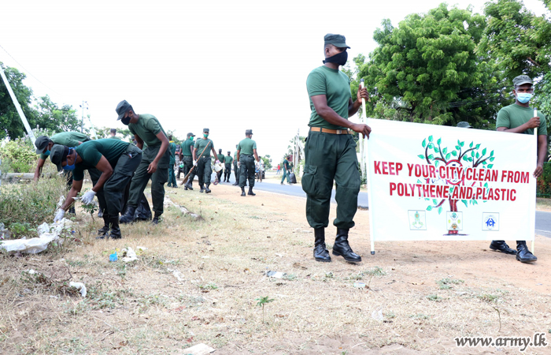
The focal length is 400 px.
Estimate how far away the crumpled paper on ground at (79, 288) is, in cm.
285.7
